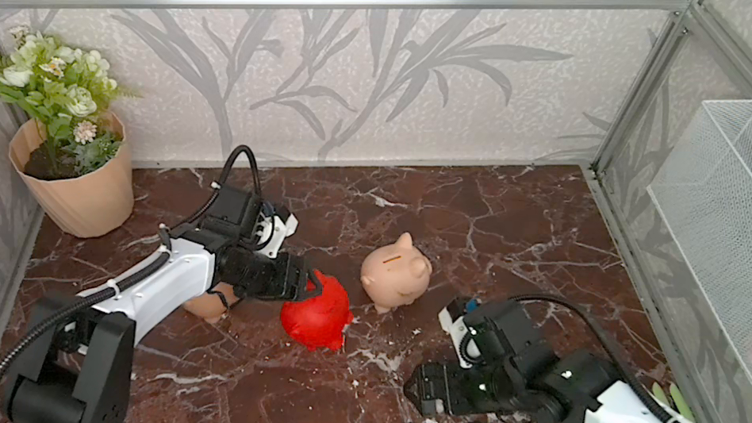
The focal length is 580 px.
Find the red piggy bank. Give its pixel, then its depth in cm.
(318, 320), 90.3 cm
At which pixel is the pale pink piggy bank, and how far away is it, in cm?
(393, 275), 95.8 cm
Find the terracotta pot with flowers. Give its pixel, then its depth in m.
(74, 153), 1.009 m
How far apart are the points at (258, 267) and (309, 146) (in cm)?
47.9
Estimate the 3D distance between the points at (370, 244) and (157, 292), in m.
0.586
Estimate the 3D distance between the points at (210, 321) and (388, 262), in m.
0.314
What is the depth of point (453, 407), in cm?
71.8
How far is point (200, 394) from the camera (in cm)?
91.6
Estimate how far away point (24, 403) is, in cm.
50.4
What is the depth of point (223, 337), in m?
0.979
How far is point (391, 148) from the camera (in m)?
1.245
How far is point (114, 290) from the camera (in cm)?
54.2
